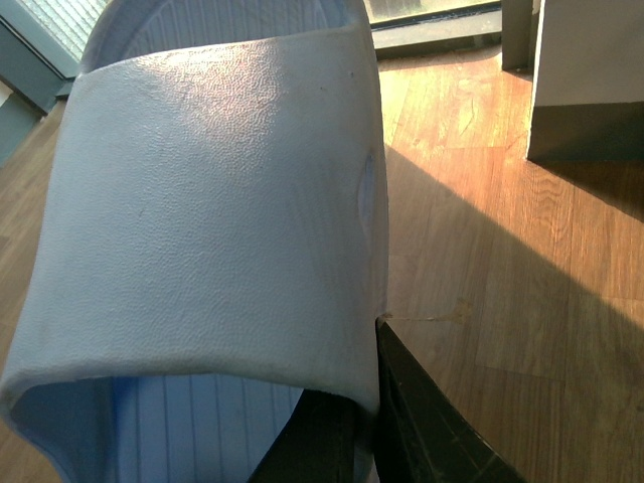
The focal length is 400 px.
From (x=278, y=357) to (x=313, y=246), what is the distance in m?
0.020

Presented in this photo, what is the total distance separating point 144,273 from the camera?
6.7 centimetres

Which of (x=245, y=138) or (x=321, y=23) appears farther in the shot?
(x=321, y=23)

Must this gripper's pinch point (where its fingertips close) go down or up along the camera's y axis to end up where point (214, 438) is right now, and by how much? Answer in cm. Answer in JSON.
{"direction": "down", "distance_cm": 3.6}

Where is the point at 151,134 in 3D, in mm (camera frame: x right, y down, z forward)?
(-34, -22, 79)

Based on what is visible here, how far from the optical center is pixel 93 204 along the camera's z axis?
7.6 centimetres

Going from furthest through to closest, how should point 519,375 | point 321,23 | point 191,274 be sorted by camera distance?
point 519,375, point 321,23, point 191,274

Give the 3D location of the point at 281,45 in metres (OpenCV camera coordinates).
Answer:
(-0.009, -0.045, 0.089)

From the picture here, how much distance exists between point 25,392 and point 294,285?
0.200ft

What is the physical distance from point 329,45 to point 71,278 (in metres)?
0.073

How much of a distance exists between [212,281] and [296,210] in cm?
1.9

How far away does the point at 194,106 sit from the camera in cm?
8.1

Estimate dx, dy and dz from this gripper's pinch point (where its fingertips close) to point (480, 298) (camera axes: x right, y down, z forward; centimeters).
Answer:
(21.1, 5.0, 45.3)

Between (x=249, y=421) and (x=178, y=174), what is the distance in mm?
80

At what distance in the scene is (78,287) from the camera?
70 millimetres

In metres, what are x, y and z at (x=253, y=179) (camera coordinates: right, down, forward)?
(-0.013, -0.012, 0.073)

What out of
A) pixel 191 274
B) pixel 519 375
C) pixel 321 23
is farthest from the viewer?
pixel 519 375

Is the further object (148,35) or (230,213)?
(148,35)

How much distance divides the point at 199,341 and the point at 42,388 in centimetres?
4.8

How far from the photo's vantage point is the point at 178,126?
7.9cm

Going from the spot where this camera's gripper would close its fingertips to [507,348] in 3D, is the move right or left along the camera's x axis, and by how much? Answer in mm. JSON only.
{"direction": "right", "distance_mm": 229}

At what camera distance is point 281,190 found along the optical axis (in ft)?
0.241

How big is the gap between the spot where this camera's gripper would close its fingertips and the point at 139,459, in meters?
0.073

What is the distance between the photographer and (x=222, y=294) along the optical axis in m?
0.065

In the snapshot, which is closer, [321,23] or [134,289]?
[134,289]

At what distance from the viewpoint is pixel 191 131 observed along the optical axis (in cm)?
7.8

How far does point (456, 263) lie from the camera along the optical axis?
0.595m
